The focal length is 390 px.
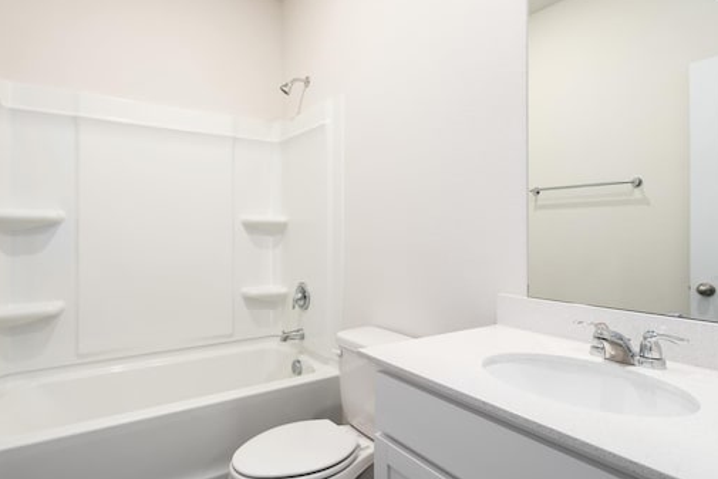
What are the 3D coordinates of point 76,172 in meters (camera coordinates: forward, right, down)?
(1.96, -1.46, -0.34)

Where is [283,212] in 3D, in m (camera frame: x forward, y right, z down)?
(2.58, -0.50, -0.18)

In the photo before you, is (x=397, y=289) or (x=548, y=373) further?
(x=397, y=289)

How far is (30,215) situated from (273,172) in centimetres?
132

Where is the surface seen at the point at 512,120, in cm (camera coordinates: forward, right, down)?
(131, 49, -38)

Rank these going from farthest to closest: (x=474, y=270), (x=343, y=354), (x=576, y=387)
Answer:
1. (x=343, y=354)
2. (x=474, y=270)
3. (x=576, y=387)

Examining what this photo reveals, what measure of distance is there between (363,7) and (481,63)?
85 centimetres

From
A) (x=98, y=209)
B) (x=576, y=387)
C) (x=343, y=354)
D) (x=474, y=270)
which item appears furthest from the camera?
(x=98, y=209)

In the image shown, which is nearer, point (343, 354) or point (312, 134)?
point (343, 354)

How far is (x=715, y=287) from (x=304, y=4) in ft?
8.01

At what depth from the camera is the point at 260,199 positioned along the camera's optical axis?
257 centimetres

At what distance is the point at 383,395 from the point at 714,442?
0.61m

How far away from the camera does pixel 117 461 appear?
141 cm

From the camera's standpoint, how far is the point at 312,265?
2.28 metres

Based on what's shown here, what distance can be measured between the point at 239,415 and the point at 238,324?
843 mm

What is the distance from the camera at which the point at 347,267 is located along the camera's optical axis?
2047mm

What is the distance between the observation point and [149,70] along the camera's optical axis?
87.8 inches

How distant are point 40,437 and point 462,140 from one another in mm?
1810

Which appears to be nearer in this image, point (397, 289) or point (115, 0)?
point (397, 289)

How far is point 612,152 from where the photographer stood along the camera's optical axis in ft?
3.73

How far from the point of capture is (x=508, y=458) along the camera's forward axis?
0.70 m

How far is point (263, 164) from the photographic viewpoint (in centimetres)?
258

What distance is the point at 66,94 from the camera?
1.94 metres
